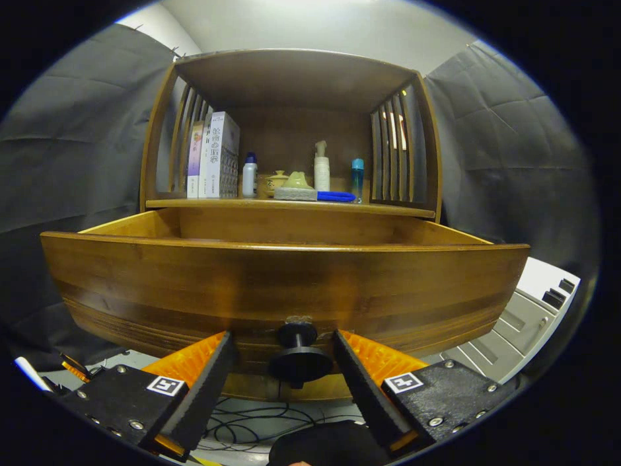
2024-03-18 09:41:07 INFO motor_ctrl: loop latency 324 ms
camera to the round black knob seen at <300, 356> distance pls
Round it.
The z-distance from the camera to the round black knob seen at <300, 356> is 0.11 meters.
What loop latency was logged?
The logged loop latency was 324 ms.
Depth of the countertop shelf seen at <222, 203> from the viewer? Round it.
The image puts the countertop shelf seen at <222, 203> at a depth of 0.32 meters.
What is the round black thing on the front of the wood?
It is a knob for pulling the drawer.
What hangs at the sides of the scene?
Dark grey fabric
how far away is the wooden drawer seen at <281, 286> from the blue bottle seen at <357, 175>
Round it.
Straight-line distance, the blue bottle seen at <357, 175> to the wooden drawer seen at <281, 286>: 0.53 meters.
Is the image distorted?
Yes, it has a strong fisheye curve with dark, rounded edges.
